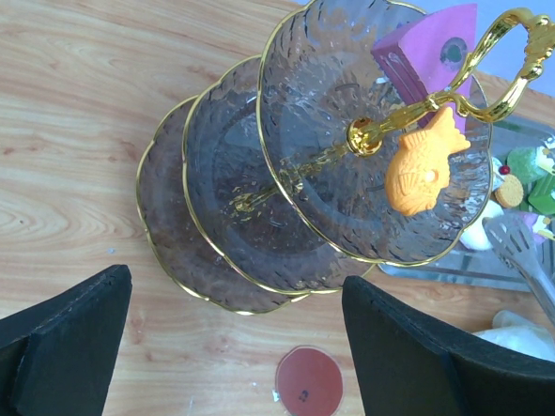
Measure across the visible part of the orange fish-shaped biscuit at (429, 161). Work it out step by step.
Actual span: about 3.3 cm
Endpoints: (399, 145), (449, 173)
Span in the image = sqrt((449 - 399)^2 + (173 - 145)^2) = 57 px
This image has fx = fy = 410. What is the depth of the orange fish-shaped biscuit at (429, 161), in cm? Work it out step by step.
Depth = focal length * actual span / span in the image = 410 * 3.3 / 57 = 23.7 cm
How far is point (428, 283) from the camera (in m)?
0.523
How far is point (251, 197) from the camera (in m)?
0.312
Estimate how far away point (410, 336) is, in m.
0.089
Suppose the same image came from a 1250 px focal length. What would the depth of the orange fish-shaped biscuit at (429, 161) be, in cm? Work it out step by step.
Depth = focal length * actual span / span in the image = 1250 * 3.3 / 57 = 72.4 cm
